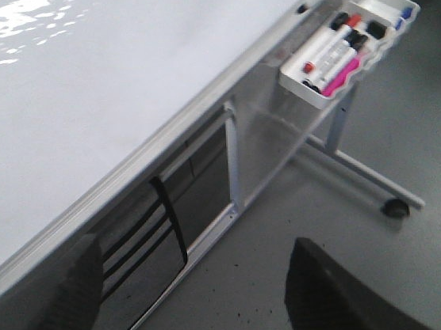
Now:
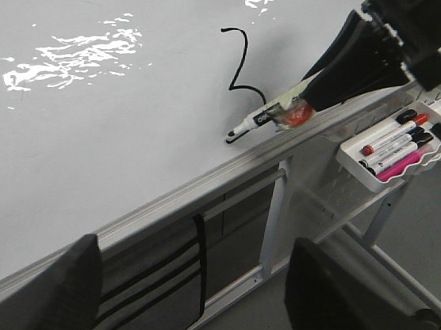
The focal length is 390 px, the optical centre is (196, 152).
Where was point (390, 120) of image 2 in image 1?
[324, 29]
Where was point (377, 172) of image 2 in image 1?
[322, 89]
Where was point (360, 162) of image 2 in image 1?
[303, 82]
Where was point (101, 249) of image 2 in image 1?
[55, 246]
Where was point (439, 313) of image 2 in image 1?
[406, 200]
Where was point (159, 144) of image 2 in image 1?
[86, 123]
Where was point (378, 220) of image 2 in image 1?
[336, 126]
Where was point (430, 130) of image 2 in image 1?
[365, 30]
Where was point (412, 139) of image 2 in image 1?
[348, 45]
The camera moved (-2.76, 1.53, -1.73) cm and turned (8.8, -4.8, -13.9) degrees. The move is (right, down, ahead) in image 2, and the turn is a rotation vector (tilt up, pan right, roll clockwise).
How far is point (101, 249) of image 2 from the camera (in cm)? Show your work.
In image 1: (55, 246)
Lens distortion: small
With the camera's turn undone = (55, 246) rotated by (-8.8, 4.8, 13.9) degrees = (60, 274)
Shift in x = 60 - 101 = -41 px
Pixels from centre = 60 - 196 = -136 px
Depth = (focal length * move right - pixels from centre * move ahead) / shift = (390 * (-2.76) - (-136) * (-1.73)) / (-41) = (-1076.4 - 235.28) / (-41) = -1311.68 / (-41) = 32.0 cm
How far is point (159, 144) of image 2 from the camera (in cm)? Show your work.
In image 1: (86, 123)
Lens distortion: small
With the camera's turn undone = (86, 123) rotated by (-8.8, 4.8, 13.9) degrees = (123, 161)
Shift in x = 123 - 159 = -36 px
Pixels from centre = 123 - 196 = -73 px
Depth = (focal length * move right - pixels from centre * move ahead) / shift = (390 * (-2.76) - (-73) * (-1.73)) / (-36) = (-1076.4 - 126.29) / (-36) = -1202.69 / (-36) = 33.4 cm
